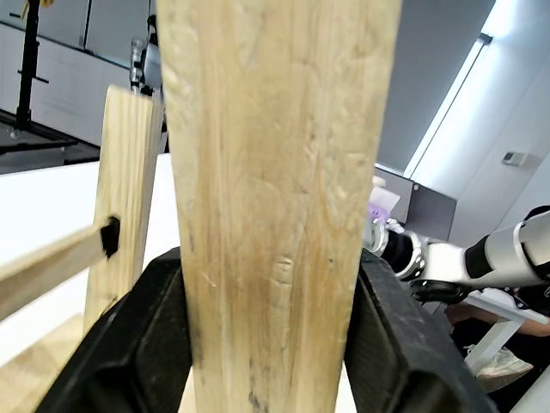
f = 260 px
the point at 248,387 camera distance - 7.8 cm
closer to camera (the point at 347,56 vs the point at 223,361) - the point at 347,56
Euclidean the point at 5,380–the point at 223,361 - 22.1 cm
